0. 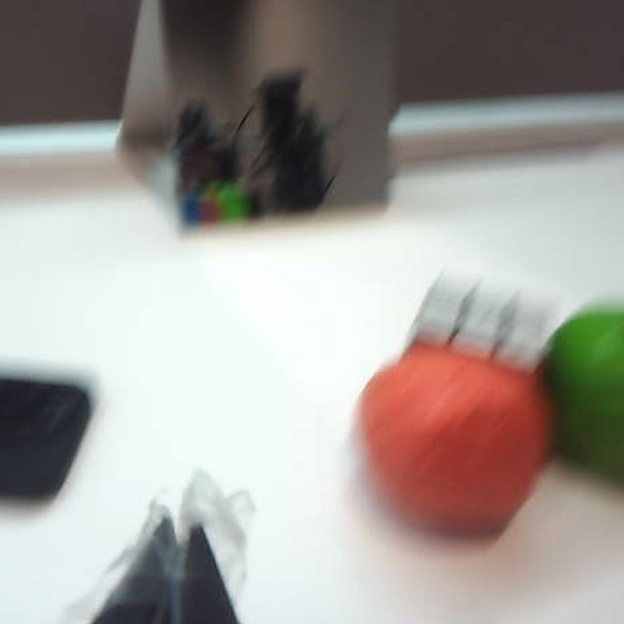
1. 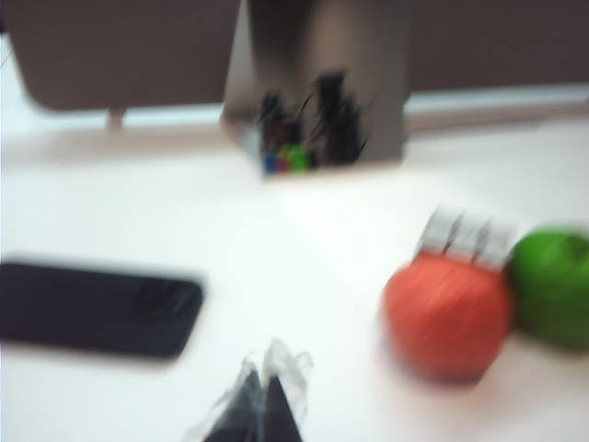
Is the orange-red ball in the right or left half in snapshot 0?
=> right
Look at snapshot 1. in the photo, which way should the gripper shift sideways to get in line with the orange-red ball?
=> right
